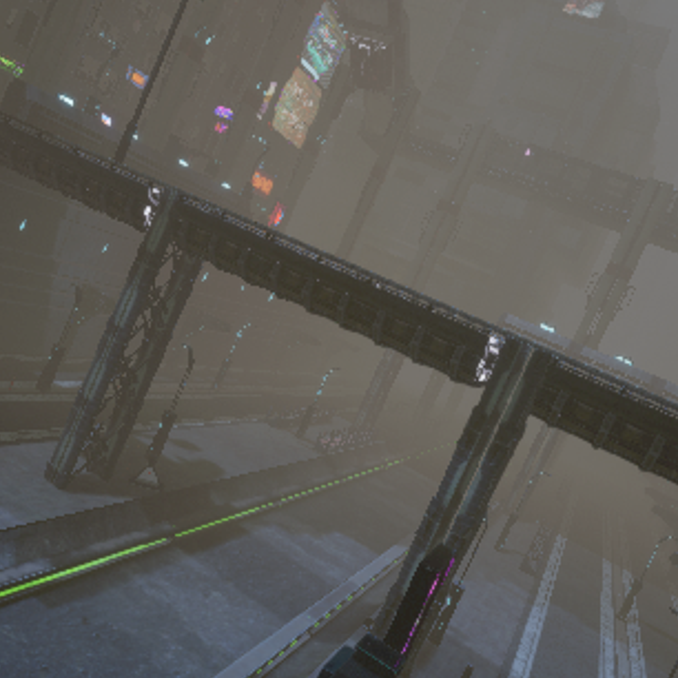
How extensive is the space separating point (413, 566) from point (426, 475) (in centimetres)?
4036

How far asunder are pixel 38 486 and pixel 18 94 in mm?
20156

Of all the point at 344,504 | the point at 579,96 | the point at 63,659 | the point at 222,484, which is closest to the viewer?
the point at 63,659

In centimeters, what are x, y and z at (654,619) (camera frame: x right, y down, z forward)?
(1943, 1728, 4545)

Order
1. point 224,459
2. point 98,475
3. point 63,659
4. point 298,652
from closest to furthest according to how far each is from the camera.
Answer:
point 63,659 → point 298,652 → point 98,475 → point 224,459

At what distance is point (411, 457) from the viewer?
6468 cm

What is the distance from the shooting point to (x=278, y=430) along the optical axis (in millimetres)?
49275

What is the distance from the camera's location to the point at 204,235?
24647 mm

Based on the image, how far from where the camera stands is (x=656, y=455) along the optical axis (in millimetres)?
19215

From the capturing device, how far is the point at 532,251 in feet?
260

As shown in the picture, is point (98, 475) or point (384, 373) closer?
point (98, 475)

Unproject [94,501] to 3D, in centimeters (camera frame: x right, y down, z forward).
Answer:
(-937, 616, 2691)

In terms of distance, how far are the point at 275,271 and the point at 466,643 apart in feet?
57.4

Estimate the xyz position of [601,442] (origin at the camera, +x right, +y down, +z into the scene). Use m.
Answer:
(7.20, 2.81, 20.01)

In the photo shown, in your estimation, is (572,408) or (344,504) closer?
(572,408)

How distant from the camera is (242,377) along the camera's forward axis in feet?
202

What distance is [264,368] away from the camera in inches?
2769

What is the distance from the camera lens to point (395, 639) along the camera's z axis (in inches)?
700

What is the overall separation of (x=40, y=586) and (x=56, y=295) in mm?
22328

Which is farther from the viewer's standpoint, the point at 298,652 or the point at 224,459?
the point at 224,459

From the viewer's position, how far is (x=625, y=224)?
213ft

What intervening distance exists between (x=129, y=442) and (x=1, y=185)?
556 inches

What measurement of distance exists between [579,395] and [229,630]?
1427cm
